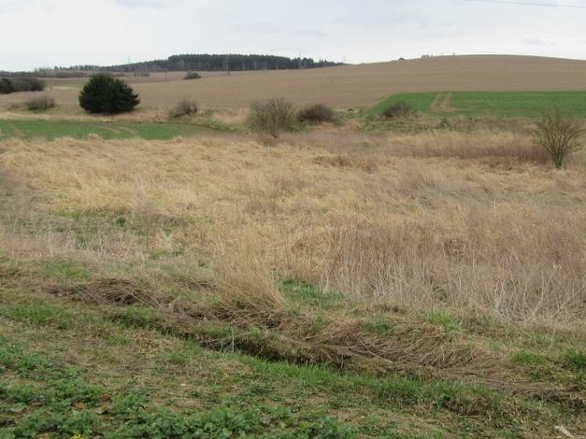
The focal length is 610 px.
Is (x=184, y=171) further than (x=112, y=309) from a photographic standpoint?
Yes

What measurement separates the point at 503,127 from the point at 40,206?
116ft

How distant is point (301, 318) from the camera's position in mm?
5660

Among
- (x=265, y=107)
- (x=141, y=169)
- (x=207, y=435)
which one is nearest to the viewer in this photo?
(x=207, y=435)

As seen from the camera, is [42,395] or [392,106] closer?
[42,395]

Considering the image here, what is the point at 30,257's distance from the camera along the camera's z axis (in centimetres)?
749

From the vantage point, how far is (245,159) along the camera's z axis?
2703 centimetres

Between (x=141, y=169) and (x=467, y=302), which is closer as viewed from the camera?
(x=467, y=302)

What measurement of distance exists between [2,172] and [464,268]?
54.6ft

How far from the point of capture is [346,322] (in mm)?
5487

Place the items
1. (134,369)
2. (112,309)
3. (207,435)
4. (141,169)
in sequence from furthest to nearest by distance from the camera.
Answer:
(141,169), (112,309), (134,369), (207,435)

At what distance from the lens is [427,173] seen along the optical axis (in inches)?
866

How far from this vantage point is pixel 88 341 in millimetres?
5091

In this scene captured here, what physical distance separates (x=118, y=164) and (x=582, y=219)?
16.4 metres

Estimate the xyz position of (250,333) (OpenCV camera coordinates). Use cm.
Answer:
(-37, 101, 543)

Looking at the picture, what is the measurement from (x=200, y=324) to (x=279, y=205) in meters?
9.26

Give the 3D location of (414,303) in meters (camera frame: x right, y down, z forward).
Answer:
(1.27, 0.87, 6.34)

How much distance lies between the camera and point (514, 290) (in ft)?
22.3

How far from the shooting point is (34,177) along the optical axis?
64.5 ft

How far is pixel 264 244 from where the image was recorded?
951 centimetres

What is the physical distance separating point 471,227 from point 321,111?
135ft

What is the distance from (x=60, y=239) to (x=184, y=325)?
4890 millimetres

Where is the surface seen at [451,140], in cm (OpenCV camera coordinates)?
(931, -463, 3559)
